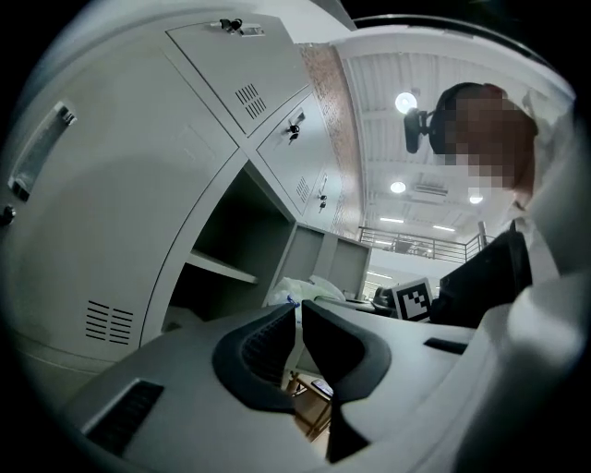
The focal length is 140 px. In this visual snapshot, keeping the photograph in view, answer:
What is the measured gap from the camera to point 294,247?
1.426 feet

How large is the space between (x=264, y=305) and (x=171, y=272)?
0.892ft

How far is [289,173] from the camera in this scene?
37.2 cm

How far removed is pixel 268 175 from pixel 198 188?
0.541 ft

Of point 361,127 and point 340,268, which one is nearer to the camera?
point 340,268

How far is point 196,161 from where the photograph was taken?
6.60 inches

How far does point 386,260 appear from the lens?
4.23 m

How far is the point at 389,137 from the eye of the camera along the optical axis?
3154mm

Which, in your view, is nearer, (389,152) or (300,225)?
(300,225)

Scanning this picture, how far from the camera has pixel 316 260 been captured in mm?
409

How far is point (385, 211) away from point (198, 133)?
6.53 meters

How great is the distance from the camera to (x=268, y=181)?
1.017 feet

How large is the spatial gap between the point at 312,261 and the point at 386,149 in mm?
5035

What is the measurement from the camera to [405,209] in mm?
4658

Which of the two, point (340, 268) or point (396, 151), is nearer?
point (340, 268)

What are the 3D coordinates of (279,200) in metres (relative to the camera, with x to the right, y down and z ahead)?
(-0.048, -0.094, 0.361)

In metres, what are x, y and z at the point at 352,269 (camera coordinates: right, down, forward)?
(0.167, 0.104, 0.402)
